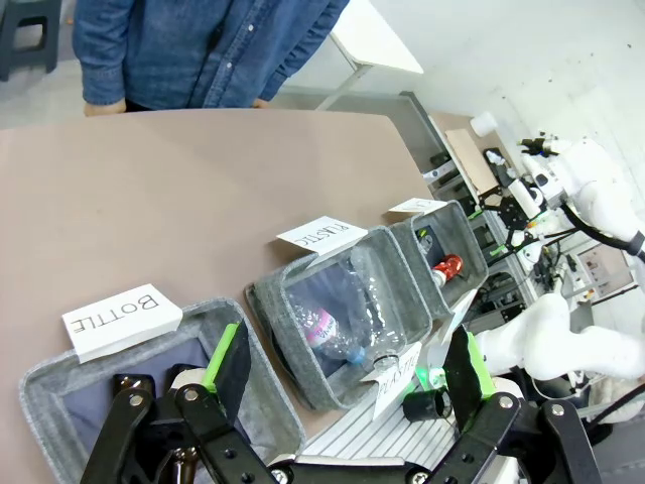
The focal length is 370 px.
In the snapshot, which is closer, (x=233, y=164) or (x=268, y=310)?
(x=268, y=310)

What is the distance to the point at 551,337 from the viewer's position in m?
0.70

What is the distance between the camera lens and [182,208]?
539 millimetres

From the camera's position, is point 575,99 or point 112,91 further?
point 575,99

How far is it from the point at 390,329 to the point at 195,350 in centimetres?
38.1

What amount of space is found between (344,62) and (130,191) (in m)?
2.25

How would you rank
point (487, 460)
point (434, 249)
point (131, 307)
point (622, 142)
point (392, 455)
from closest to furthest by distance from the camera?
point (487, 460) < point (131, 307) < point (392, 455) < point (434, 249) < point (622, 142)

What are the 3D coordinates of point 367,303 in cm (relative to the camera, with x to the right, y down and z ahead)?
(8.6, 10.6, 69.1)

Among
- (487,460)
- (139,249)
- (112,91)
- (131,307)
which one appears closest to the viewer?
(487,460)

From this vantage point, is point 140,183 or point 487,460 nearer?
point 487,460

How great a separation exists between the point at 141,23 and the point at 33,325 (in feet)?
1.54

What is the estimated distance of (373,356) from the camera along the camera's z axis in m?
0.64

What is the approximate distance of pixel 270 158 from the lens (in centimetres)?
69.5

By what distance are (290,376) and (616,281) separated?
106.35 inches

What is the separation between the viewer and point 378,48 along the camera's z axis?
4.290 feet

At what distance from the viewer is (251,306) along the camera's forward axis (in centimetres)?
54.7

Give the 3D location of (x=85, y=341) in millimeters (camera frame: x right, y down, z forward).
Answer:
(-247, 98, 318)

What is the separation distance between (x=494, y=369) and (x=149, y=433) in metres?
0.92

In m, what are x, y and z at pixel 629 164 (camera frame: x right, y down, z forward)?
(2.437, -0.655, 2.115)

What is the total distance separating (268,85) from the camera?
0.77 meters

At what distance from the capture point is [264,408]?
467 mm

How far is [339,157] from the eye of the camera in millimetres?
830

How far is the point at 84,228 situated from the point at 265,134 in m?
0.41
